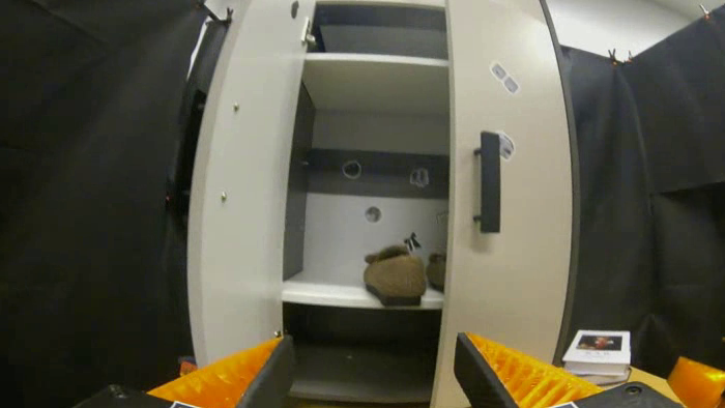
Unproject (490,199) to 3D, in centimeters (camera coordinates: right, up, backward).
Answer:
(15.1, 0.6, -37.0)

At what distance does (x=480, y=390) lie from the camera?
0.107 metres

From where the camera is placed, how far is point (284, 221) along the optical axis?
0.502 meters

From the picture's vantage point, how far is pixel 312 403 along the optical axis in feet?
1.772

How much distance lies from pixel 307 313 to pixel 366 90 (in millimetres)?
548

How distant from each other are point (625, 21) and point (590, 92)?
1.054 meters

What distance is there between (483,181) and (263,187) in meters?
0.265

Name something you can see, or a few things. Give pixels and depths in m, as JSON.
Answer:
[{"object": "shoe cabinet", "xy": [389, 77], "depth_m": 0.561}]

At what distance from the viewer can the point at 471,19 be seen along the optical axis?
40.9cm

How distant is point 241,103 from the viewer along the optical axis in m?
0.299

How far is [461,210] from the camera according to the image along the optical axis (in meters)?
0.384

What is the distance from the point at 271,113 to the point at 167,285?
27.77 inches

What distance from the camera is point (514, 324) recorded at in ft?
1.280

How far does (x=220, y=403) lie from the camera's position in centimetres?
8.5

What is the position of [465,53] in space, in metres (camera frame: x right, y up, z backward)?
(0.140, 0.238, -0.399)

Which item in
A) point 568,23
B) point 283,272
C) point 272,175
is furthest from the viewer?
point 568,23

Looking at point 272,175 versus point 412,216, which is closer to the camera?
point 272,175

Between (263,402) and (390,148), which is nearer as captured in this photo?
(263,402)
